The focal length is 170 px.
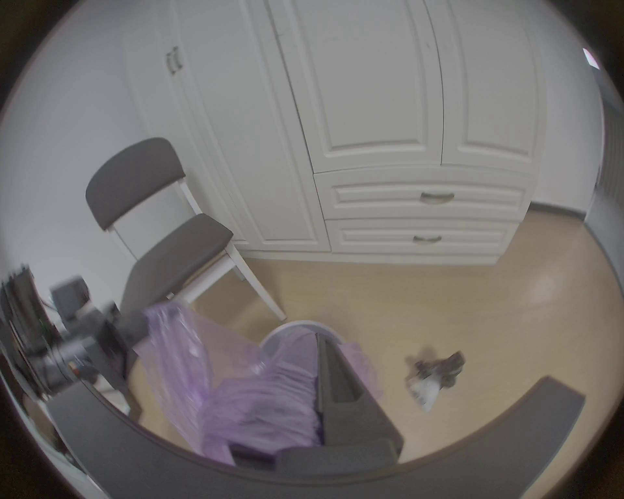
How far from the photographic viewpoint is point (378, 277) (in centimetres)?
70.0

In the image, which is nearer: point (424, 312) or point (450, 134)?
point (450, 134)

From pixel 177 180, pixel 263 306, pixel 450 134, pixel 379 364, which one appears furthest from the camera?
pixel 263 306

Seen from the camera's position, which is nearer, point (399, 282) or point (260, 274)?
point (399, 282)

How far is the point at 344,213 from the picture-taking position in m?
0.60

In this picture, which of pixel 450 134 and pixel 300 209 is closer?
pixel 450 134

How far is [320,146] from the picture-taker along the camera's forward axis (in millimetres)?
459

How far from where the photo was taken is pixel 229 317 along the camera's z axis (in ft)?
2.36

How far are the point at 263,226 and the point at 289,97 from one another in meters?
0.53

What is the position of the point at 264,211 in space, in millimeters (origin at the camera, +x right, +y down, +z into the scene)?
(-206, -166, 703)

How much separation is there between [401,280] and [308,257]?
1.466 ft

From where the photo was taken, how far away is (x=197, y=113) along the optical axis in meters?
0.44

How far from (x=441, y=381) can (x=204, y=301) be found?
1.08 m

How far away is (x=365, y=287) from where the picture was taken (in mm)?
679

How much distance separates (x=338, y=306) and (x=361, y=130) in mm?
610

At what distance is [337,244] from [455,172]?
516 millimetres

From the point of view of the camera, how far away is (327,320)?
616 mm

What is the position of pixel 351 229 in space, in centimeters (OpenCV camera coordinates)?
(15.5, -8.0, 65.2)

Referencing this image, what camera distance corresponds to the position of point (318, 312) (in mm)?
651

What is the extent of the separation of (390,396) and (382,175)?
2.175ft

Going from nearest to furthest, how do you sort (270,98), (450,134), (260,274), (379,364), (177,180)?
(450,134) < (270,98) < (379,364) < (177,180) < (260,274)

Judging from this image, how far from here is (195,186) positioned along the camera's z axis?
69.9 cm

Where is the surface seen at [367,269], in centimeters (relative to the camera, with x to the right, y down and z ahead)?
(25.4, 8.8, 74.7)
